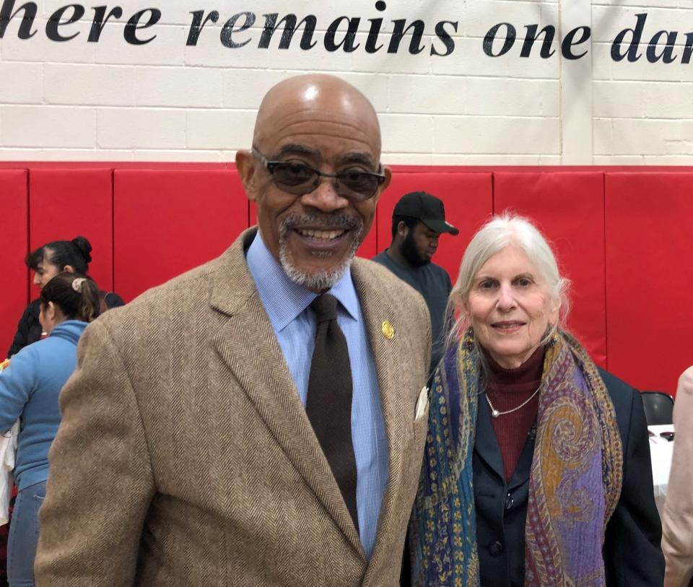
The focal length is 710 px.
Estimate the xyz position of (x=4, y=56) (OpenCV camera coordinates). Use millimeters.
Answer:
(-2013, -1394, 4203)

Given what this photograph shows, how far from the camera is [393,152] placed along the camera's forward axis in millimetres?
4621

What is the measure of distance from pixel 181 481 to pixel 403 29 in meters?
4.12

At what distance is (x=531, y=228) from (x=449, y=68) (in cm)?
343

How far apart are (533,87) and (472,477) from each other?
13.0 feet

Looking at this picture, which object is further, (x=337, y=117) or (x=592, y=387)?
(x=592, y=387)

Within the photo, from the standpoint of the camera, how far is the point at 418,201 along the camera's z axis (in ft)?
11.7

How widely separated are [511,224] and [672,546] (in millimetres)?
944

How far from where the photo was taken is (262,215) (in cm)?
120

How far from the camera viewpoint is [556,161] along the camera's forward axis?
486 centimetres

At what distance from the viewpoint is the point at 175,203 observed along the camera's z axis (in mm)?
4188

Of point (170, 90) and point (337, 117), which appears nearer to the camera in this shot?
point (337, 117)

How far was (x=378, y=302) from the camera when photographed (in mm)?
1333

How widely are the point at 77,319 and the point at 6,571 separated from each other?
48.9 inches

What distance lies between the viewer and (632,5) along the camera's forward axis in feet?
16.0

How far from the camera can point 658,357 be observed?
4.75 meters

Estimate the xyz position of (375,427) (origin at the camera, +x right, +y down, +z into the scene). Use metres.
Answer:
(0.05, 0.22, 1.19)

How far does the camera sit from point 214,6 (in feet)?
14.5

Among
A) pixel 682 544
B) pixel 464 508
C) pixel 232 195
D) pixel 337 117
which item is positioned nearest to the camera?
pixel 337 117

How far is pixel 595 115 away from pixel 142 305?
14.5 ft

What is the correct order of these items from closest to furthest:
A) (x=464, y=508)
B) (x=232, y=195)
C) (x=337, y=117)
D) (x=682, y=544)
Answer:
1. (x=337, y=117)
2. (x=464, y=508)
3. (x=682, y=544)
4. (x=232, y=195)

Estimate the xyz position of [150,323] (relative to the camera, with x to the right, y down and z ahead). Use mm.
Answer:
(-303, 47, 1104)

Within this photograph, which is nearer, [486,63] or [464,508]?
[464,508]
